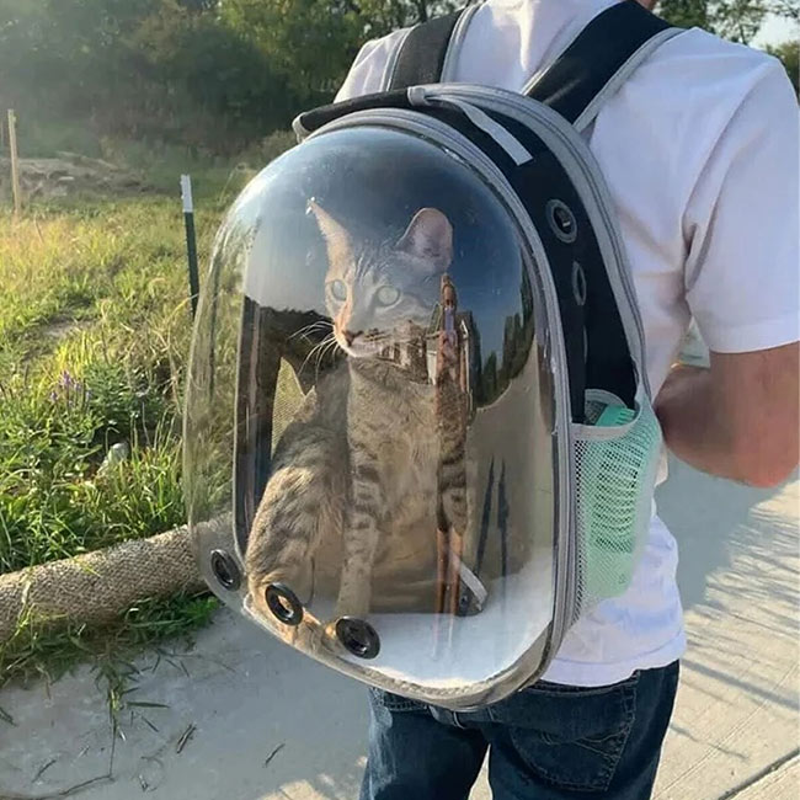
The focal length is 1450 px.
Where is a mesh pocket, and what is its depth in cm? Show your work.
Location: (613, 494)
Edges: (601, 600), (618, 400)
Size in pixels = sqrt((618 - 601)^2 + (600 - 400)^2) = 201 px
Real size: about 15.6 cm
Depth = focal length * real size / size in pixels = 1450 * 15.6 / 201 = 112.5 cm
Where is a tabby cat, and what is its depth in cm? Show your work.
Location: (368, 430)
Edges: (335, 611), (424, 208)
Size in pixels = sqrt((424 - 335)^2 + (611 - 208)^2) = 413 px
Real size: about 32.8 cm
Depth = focal length * real size / size in pixels = 1450 * 32.8 / 413 = 115.2 cm
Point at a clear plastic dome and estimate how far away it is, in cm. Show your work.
Location: (378, 421)
Edges: (339, 131), (417, 697)
Size in pixels = sqrt((417 - 339)^2 + (697 - 131)^2) = 571 px
Real size: about 45.8 cm
Depth = focal length * real size / size in pixels = 1450 * 45.8 / 571 = 116.3 cm
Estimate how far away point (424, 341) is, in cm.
111.1
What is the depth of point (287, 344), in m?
1.21
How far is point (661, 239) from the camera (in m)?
1.13
